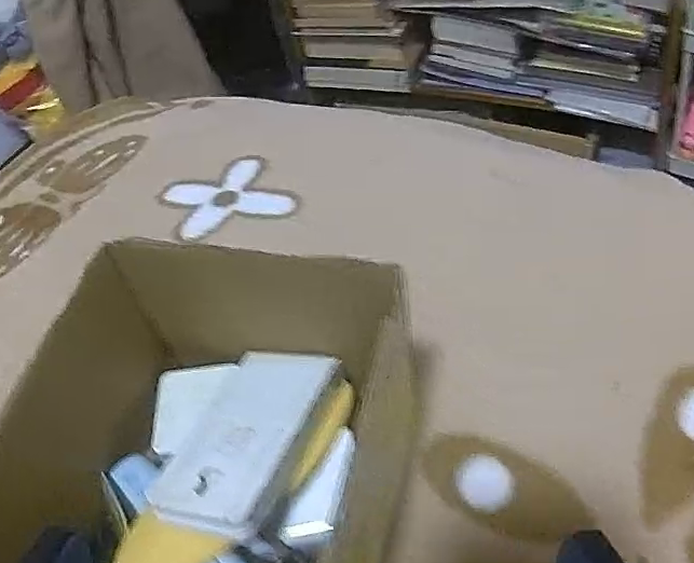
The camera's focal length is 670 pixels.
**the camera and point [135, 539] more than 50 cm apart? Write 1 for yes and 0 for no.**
0

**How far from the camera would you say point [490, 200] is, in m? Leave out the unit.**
0.45

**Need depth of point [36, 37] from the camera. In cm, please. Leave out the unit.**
110

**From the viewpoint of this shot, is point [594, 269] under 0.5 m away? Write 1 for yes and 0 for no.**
1

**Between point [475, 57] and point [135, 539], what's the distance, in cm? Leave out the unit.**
103

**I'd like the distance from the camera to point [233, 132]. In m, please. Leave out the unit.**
0.56

